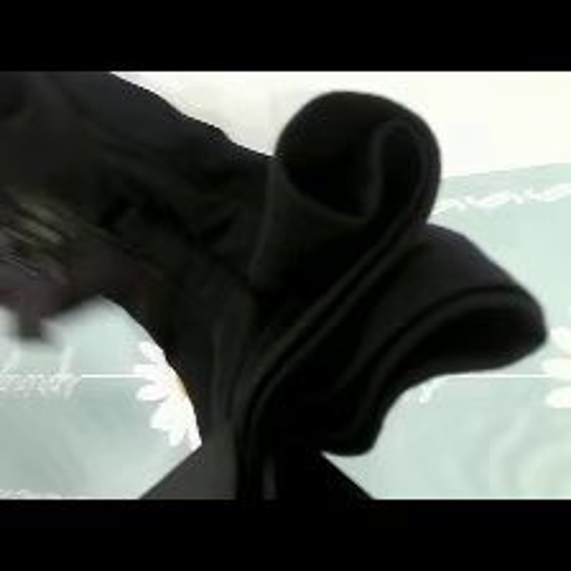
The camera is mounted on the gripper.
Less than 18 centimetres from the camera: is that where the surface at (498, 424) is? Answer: no
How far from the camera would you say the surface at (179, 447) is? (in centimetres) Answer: 49.6 centimetres from the camera.
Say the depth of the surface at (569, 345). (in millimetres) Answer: Around 382 millimetres.
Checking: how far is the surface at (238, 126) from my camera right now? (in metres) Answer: Around 0.473 metres.
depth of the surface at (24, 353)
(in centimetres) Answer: I'd estimate 57.0 centimetres.
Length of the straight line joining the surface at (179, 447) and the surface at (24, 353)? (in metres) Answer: It comes to 0.192 metres.
